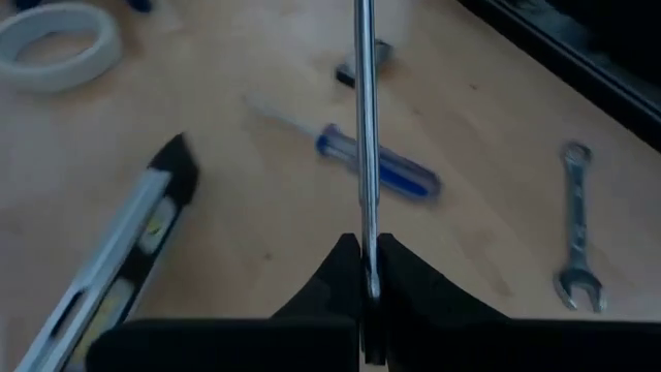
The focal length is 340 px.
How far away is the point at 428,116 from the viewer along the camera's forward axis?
29.0 cm

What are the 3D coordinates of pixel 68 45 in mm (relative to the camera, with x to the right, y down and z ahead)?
(-248, -133, 312)

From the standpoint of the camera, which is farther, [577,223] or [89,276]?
[577,223]

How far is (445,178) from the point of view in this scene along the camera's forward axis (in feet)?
0.841

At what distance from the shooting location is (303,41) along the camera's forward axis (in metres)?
0.335

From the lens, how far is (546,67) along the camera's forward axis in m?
0.338

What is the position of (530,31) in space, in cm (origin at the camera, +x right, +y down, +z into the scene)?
(20.1, -16.0, 34.1)

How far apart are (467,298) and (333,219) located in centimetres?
17.0

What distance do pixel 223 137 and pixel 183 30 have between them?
0.151 m

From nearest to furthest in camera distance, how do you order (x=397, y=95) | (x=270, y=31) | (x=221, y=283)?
(x=221, y=283) → (x=397, y=95) → (x=270, y=31)

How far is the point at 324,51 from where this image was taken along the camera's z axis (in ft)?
1.078

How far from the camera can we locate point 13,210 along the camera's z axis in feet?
0.727

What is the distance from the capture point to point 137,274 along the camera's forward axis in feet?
0.626

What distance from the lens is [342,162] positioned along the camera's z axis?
258 mm

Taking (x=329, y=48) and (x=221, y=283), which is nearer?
(x=221, y=283)

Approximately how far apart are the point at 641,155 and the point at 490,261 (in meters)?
0.185

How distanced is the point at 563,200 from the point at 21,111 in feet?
1.412
